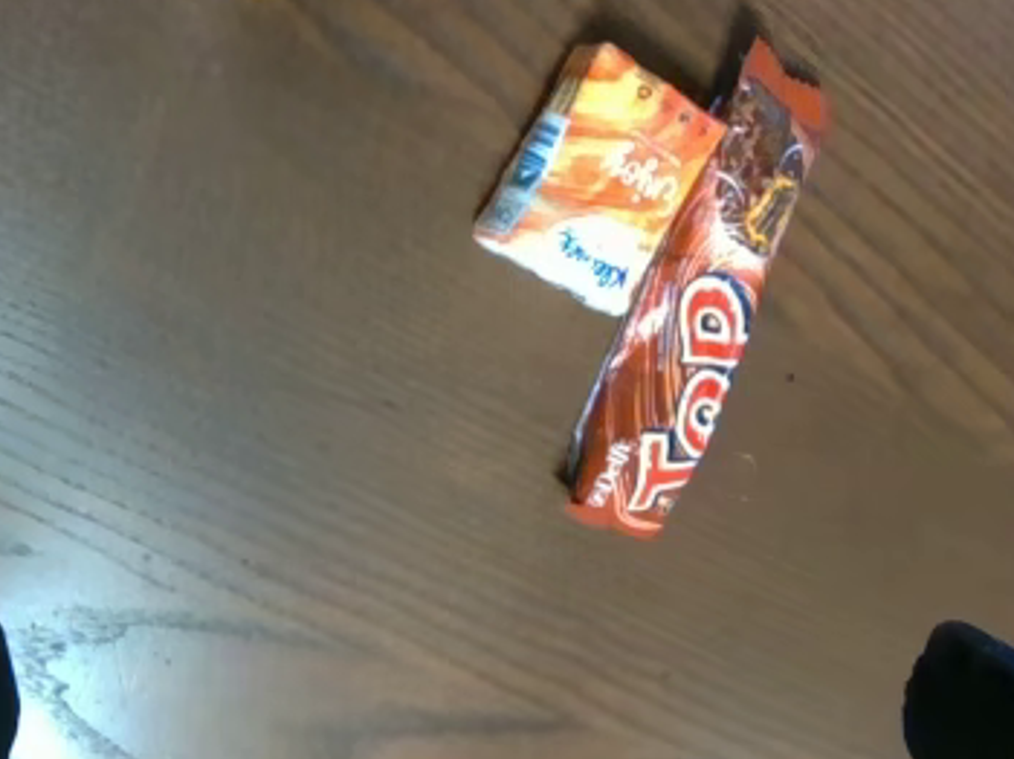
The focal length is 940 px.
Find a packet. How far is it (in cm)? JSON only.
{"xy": [664, 380], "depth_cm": 32.8}
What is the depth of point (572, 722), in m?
0.378
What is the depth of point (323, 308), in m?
0.308
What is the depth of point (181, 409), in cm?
30.1
